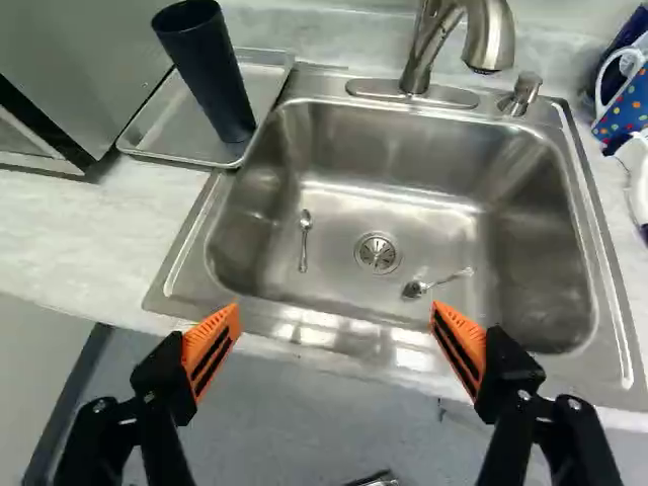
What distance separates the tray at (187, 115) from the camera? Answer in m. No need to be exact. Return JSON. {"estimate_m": 0.47}
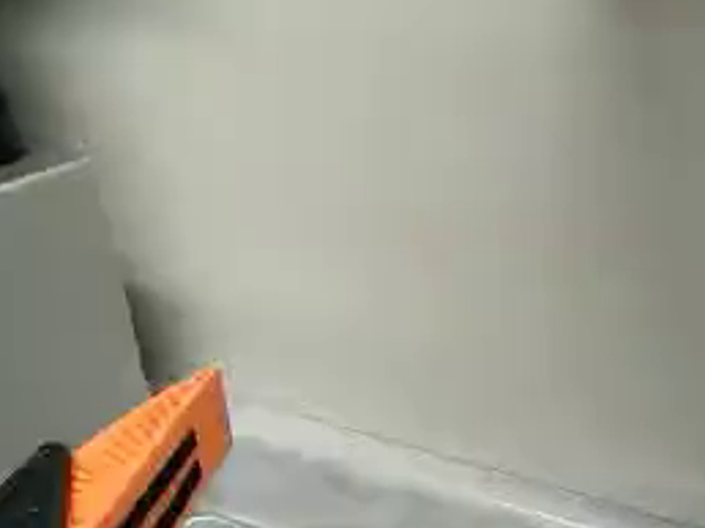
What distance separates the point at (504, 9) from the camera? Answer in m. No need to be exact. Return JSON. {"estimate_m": 0.33}
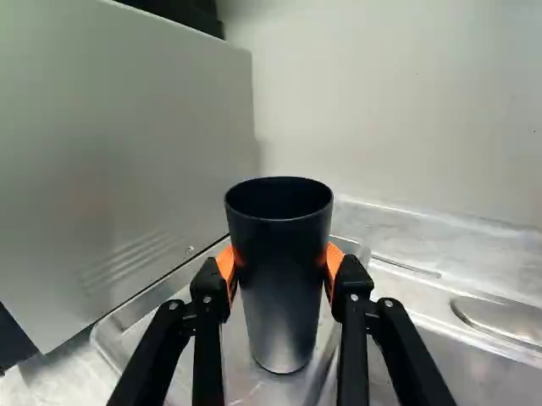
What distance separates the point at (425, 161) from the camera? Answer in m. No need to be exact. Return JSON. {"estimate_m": 0.32}
